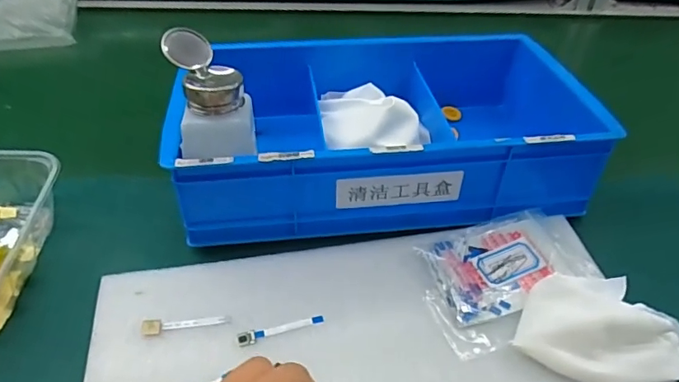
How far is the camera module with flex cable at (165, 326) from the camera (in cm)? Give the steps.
Edges: (141, 327), (229, 321)
True span ≈ 6.1 cm
Span in pixels = sqrt((229 - 141)^2 + (327 - 321)^2) = 88 px
Focal length ≈ 500 px
Distance = focal length * true span / span in pixels = 500 * 6.1 / 88 = 34.7 cm
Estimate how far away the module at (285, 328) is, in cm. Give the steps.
Edges: (237, 340), (324, 318)
True span ≈ 6.3 cm
Span in pixels = sqrt((324 - 237)^2 + (340 - 318)^2) = 90 px
Distance = focal length * true span / span in pixels = 500 * 6.3 / 90 = 35.0 cm
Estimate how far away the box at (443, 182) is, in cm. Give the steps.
Edges: (158, 162), (620, 123)
True span ≈ 42.7 cm
Span in pixels = sqrt((620 - 158)^2 + (162 - 123)^2) = 464 px
Distance = focal length * true span / span in pixels = 500 * 42.7 / 464 = 46.0 cm
